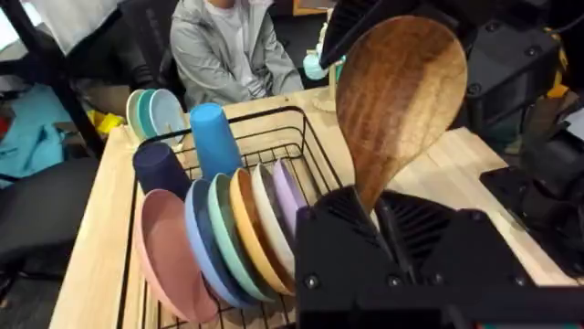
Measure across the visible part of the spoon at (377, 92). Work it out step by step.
Physical size: about 6.3 cm
Edges: (346, 63), (432, 143)
Size in pixels = sqrt((432 - 346)^2 + (143 - 63)^2) = 117 px
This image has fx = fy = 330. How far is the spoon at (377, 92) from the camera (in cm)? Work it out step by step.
Depth = focal length * physical size / size in pixels = 330 * 6.3 / 117 = 17.8 cm
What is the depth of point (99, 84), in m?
1.81
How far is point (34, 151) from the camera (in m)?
1.65
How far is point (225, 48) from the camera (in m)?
1.20
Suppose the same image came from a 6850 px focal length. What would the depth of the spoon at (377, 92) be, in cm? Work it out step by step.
Depth = focal length * physical size / size in pixels = 6850 * 6.3 / 117 = 368.8 cm
